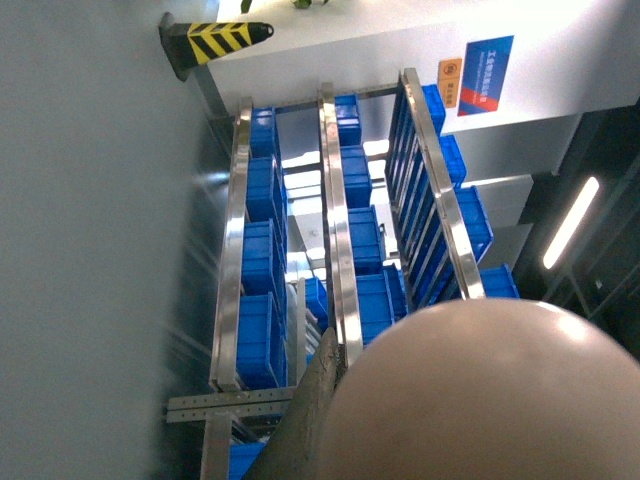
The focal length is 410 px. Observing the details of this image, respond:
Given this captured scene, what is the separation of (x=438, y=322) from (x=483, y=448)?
0.095 feet

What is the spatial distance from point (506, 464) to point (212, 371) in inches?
70.74

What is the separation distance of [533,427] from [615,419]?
15 mm

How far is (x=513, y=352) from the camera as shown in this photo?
0.273ft

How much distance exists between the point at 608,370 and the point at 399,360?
1.62 inches

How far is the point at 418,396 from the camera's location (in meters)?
0.082

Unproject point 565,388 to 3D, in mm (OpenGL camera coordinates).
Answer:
(45, -27, -76)

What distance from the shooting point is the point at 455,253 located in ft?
5.926

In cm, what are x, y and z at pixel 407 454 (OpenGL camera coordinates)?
(1.5, -3.9, -7.6)

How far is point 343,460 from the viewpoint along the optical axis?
81mm

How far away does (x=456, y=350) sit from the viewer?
3.42 inches

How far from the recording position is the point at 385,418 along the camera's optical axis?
0.081 m

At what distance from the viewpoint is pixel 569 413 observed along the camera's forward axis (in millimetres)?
74

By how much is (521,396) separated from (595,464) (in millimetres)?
15

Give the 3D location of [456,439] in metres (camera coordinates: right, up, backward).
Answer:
(0.023, -0.035, -0.074)

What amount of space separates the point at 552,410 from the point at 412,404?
26mm

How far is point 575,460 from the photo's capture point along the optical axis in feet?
0.232

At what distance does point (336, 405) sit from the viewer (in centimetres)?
9.3
